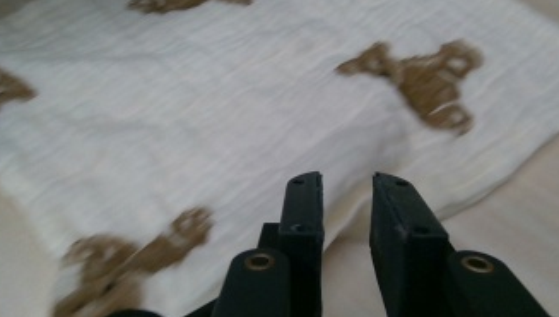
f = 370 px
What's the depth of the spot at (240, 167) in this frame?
0.181 m
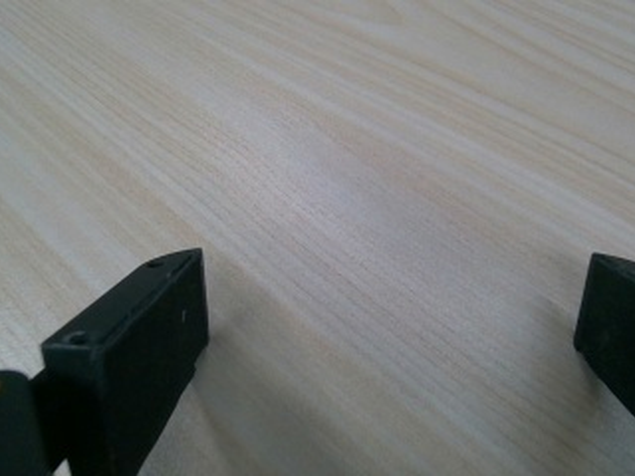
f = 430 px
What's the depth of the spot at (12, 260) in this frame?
0.115 m
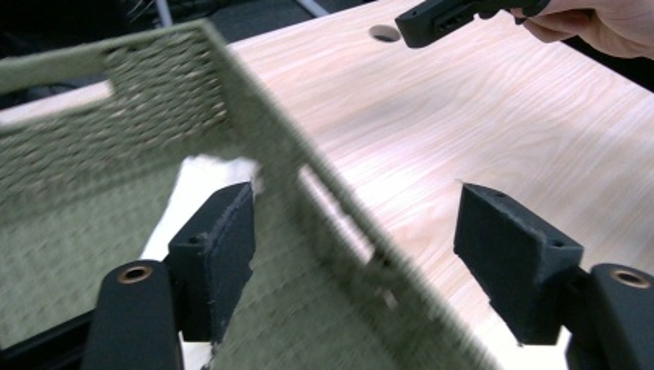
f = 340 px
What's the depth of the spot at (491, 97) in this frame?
0.439 m
